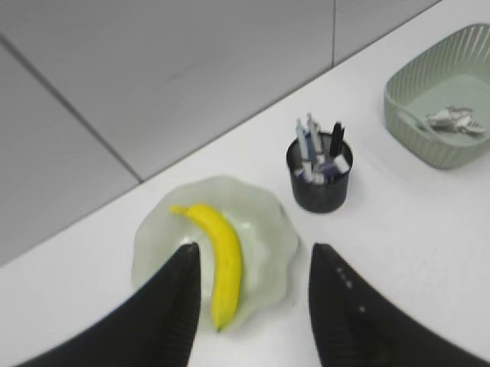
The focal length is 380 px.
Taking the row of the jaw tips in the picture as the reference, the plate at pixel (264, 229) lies above it.
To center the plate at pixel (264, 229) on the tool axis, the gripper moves 2.2 cm to the right and 19.1 cm down.
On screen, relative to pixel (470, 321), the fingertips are higher.
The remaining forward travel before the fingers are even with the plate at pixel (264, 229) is 36.1 cm.
